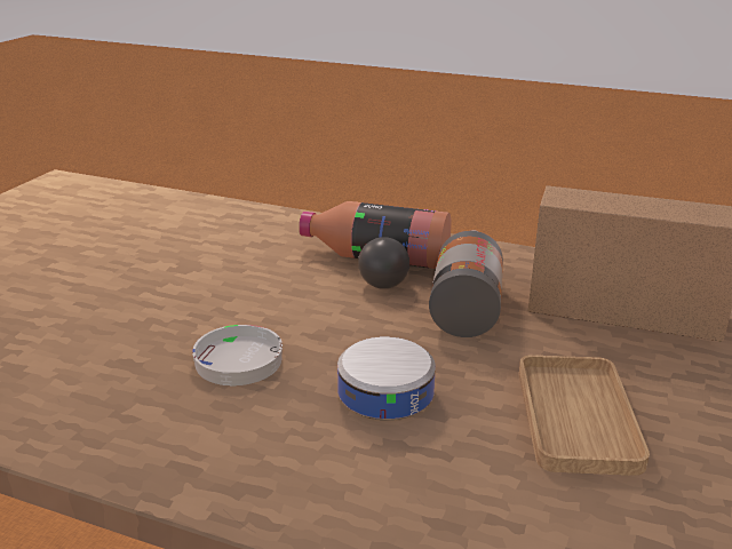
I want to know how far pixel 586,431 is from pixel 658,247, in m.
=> around 0.214 m
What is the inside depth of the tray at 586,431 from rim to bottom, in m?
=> around 0.011 m
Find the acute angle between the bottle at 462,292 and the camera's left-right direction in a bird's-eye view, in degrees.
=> around 80°
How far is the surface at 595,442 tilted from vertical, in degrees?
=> around 90°
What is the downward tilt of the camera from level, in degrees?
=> around 27°
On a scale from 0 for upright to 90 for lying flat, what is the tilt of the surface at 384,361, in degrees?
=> around 90°
